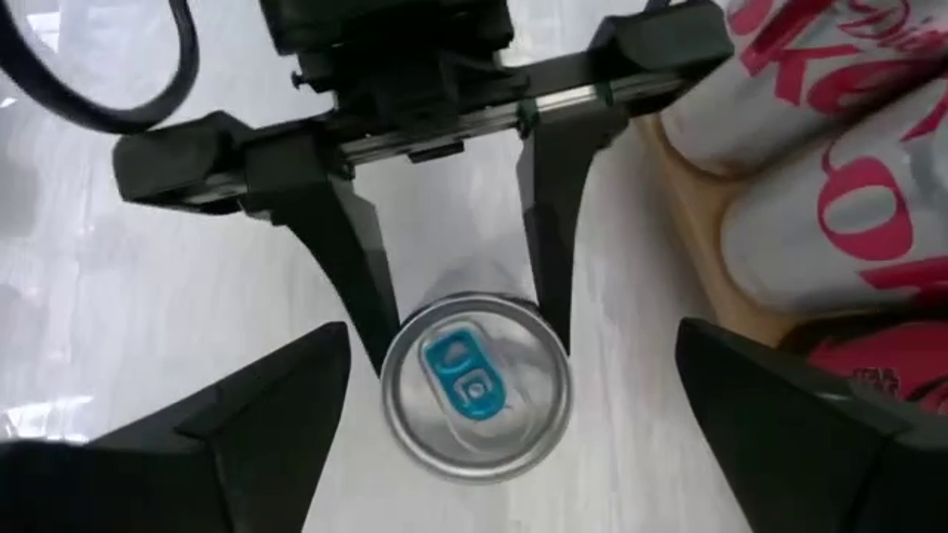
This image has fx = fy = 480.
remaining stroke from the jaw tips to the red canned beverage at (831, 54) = 68 millimeters.
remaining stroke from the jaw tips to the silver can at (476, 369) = 24 millimeters.
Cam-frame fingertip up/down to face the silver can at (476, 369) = Down.
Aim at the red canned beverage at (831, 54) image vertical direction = Up.
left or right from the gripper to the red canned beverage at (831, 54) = Right.
